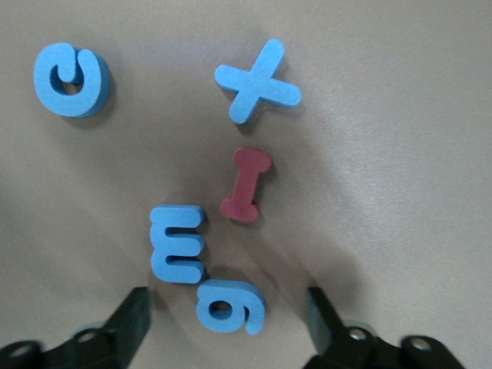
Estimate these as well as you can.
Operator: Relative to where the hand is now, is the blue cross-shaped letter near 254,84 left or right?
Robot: Easy: right.
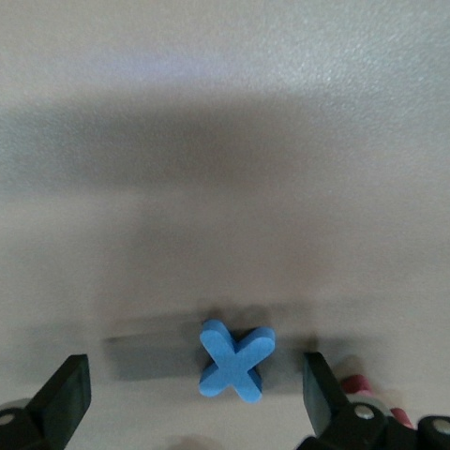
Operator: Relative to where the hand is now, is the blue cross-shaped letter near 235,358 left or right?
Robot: Easy: right.
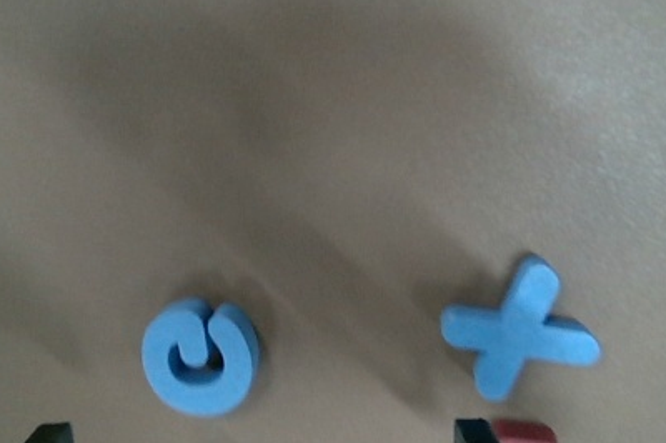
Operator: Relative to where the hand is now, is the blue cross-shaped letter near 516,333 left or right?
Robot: Easy: right.
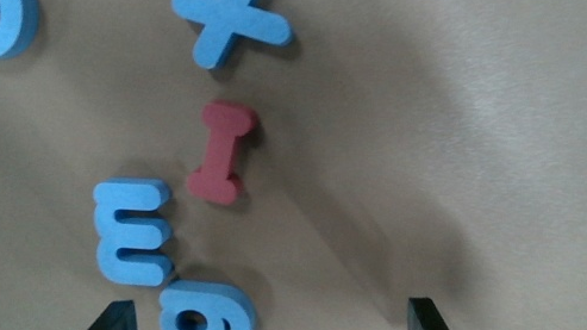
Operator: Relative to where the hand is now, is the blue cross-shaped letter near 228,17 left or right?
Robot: Easy: left.
